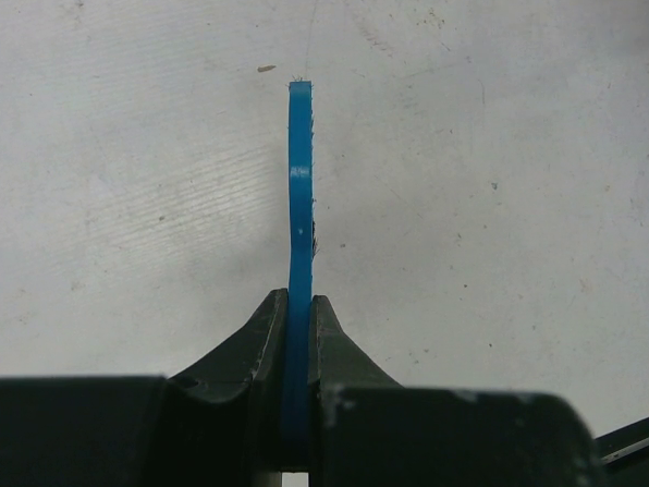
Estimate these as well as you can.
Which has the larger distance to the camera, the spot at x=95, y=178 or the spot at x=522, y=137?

spot at x=522, y=137

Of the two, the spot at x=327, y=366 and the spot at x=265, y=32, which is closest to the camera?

spot at x=327, y=366

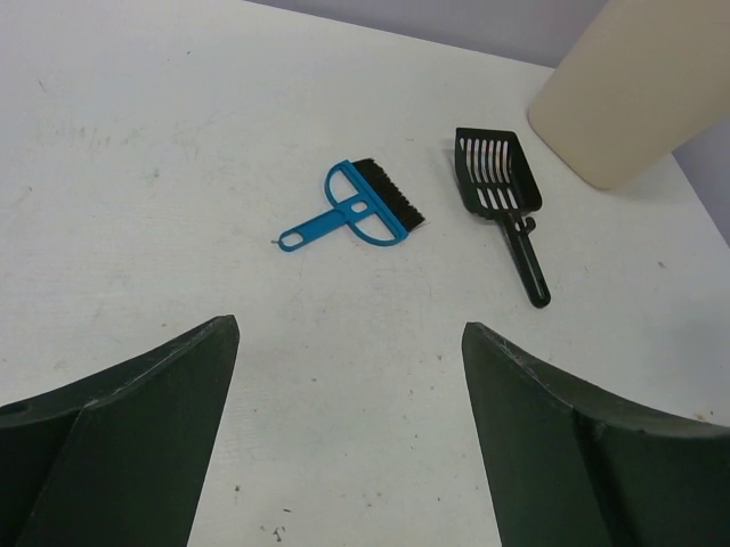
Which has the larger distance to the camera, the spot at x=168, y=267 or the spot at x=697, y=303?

spot at x=697, y=303

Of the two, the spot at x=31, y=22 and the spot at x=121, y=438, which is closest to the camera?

spot at x=121, y=438

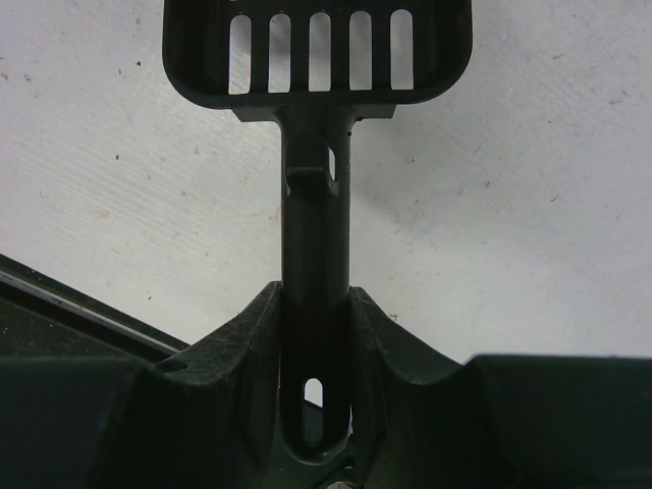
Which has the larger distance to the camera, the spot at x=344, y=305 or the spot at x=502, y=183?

spot at x=502, y=183

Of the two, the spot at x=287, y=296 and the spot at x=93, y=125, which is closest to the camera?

spot at x=287, y=296

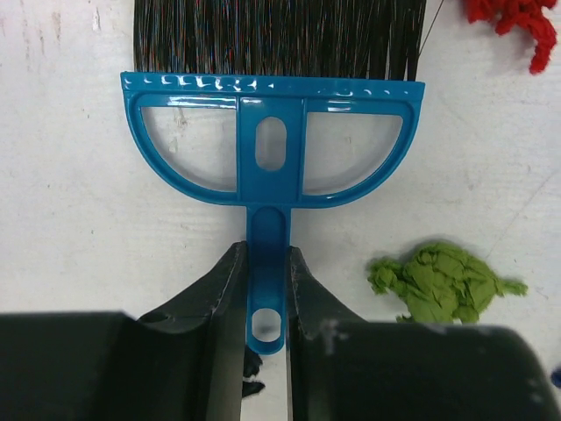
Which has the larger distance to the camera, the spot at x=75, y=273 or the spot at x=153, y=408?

spot at x=75, y=273

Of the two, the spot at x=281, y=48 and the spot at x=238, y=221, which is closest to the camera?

spot at x=281, y=48

